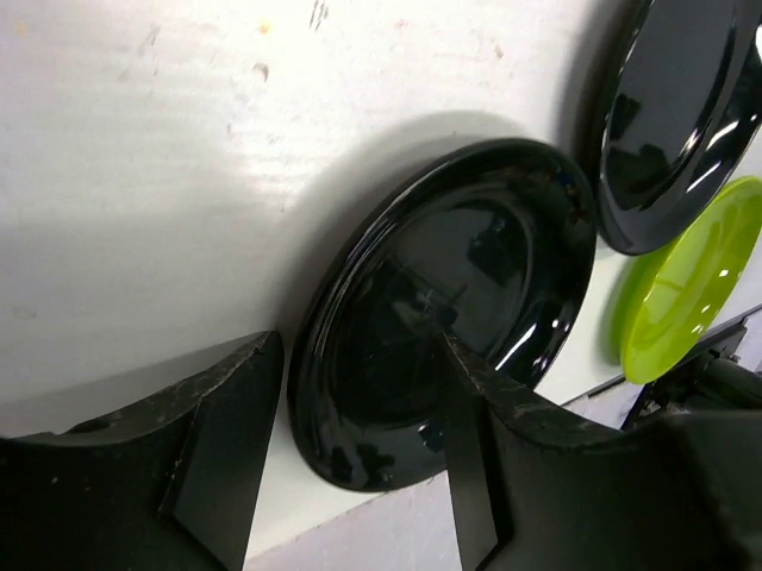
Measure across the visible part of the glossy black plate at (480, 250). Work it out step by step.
Actual size ≈ 14.1 cm
Edge pixels: (317, 471), (566, 160)
Size in the image = √((566 − 317)² + (471 − 160)²) = 398 px
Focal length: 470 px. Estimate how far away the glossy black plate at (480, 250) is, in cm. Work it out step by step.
Depth = focal length × actual size / size in the image = 470 × 14.1 / 398 = 16.7 cm
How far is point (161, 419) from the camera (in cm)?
7.8
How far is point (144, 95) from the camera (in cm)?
10.1
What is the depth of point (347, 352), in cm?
16.0
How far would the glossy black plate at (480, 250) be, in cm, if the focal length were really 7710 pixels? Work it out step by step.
Depth = focal length × actual size / size in the image = 7710 × 14.1 / 398 = 273.1 cm
